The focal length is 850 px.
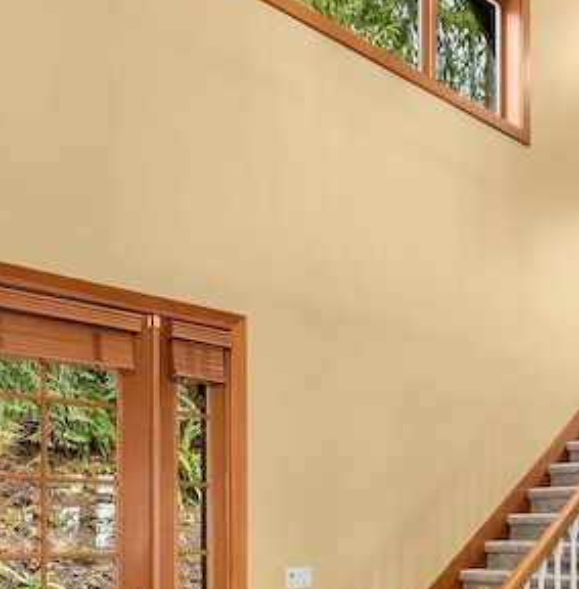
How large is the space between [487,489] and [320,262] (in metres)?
1.99

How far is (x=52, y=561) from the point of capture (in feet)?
11.7

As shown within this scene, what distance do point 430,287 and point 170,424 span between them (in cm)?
206

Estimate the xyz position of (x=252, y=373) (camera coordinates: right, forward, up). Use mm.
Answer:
(-184, 4324, -407)

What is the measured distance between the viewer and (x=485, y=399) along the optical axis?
5544 mm

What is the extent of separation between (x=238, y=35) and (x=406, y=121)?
1.32m

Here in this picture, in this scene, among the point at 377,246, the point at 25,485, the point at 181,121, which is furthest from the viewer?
the point at 377,246

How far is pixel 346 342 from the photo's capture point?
4.78m

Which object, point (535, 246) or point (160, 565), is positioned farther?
point (535, 246)

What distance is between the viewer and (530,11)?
6.40 m

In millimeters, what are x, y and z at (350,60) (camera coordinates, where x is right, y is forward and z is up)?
(367, 5104, 1366)

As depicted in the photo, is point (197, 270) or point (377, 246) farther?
point (377, 246)

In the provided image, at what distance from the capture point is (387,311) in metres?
5.03

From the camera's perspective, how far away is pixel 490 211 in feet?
19.1

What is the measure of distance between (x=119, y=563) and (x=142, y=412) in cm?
68

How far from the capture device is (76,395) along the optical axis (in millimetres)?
3775

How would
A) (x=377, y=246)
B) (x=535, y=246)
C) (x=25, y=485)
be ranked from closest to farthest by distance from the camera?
(x=25, y=485), (x=377, y=246), (x=535, y=246)

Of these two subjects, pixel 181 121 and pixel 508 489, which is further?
pixel 508 489

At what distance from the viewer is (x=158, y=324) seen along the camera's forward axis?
4.06m

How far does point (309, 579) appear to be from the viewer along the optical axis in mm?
4376

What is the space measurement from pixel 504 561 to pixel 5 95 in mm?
3887

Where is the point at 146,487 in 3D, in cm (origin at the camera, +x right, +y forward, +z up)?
(-66, 390, -90)

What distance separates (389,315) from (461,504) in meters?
1.32
